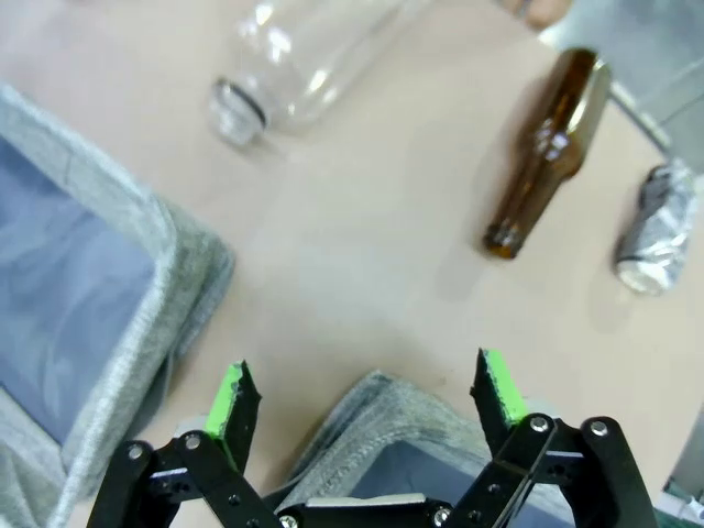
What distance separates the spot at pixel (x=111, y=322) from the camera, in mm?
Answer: The spot at pixel (x=111, y=322) sits about 231 mm away.
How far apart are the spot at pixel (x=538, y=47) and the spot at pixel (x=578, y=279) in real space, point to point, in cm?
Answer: Approximately 21.7 cm.
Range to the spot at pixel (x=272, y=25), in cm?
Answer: About 27.6 cm.
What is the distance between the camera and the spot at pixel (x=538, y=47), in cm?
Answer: Maybe 30.7 cm.
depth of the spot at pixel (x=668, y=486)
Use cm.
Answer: 28.1 cm from the camera.
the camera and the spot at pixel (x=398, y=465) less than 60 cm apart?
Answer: Yes
